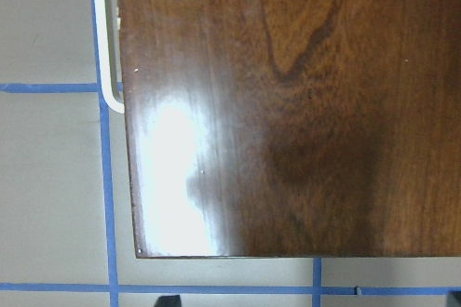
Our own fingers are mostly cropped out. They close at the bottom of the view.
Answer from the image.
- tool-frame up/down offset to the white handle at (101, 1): Up: 146 millimetres
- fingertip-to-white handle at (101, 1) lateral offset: Left: 141 millimetres
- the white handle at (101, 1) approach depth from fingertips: 169 millimetres
